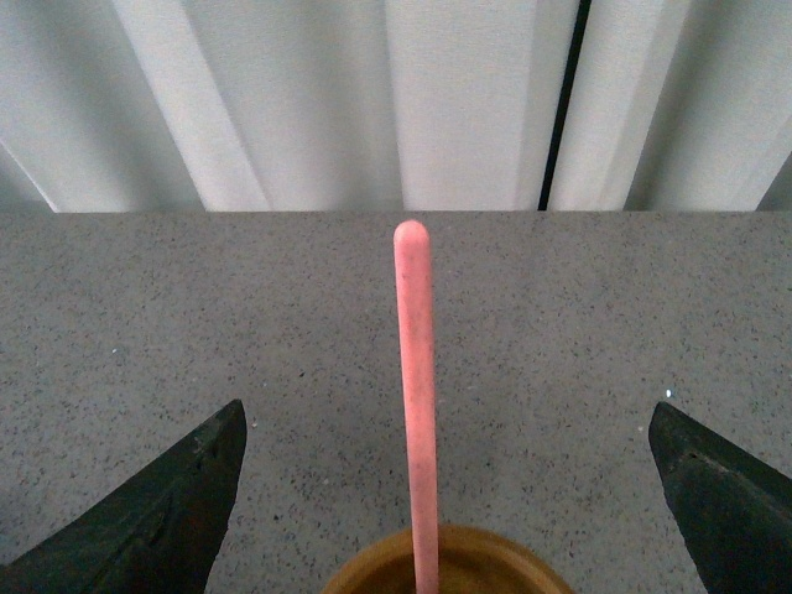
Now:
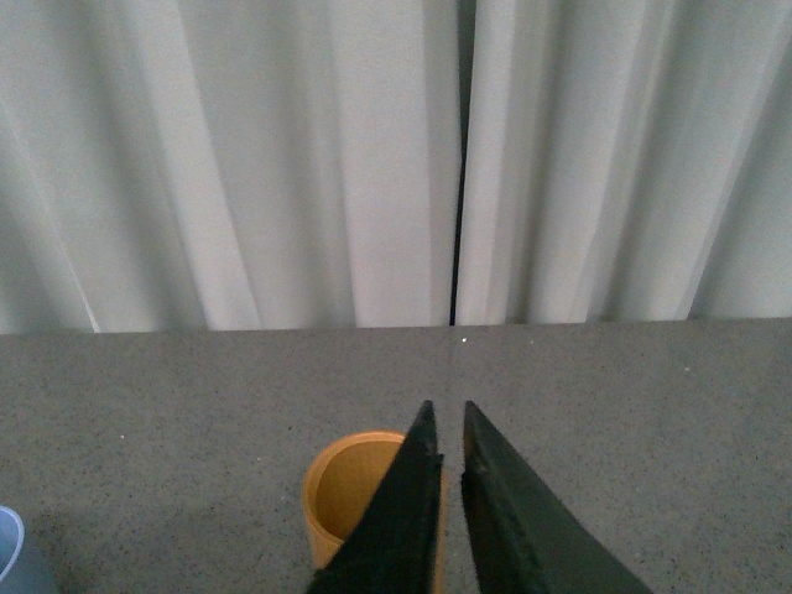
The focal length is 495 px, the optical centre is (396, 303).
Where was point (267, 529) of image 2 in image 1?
[260, 551]
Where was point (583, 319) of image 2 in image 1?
[753, 207]
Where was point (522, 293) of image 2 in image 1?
[658, 163]
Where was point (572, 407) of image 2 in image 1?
[745, 359]
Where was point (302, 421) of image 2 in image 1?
[320, 362]
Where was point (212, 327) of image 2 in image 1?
[204, 206]
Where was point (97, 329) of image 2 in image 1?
[54, 208]
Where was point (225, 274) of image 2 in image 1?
[209, 129]
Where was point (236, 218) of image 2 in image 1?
[209, 33]
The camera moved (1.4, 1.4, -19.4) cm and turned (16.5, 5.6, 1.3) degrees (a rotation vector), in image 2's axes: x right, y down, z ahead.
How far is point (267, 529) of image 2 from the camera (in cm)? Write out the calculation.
Same point in image 1: (260, 551)
Lens distortion: small
Without the rotation = (260, 551) rotated by (-16.5, -5.6, -1.3) degrees = (177, 787)
Disparity in y = 787 - 529 = 258 px
Pixels from centre = 787 - 303 = 484 px
Depth = (focal length · move down - pixels from centre · move ahead) / disparity = (495 · 1.4 - 484 · (-19.4)) / 258 = (693 - (-9389.6)) / 258 = 10082.6 / 258 = 39.1 cm
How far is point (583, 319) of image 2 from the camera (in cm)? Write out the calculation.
Same point in image 1: (753, 207)
Lens distortion: small
Without the rotation = (753, 207) rotated by (-16.5, -5.6, -1.3) degrees = (679, 345)
Disparity in x = 679 - 583 = 96 px
Pixels from centre = 679 - 396 = 283 px
Depth = (focal length · move right - pixels from centre · move ahead) / disparity = (495 · 1.4 - 283 · (-19.4)) / 96 = (693 - (-5490.2)) / 96 = 6183.2 / 96 = 64.4 cm
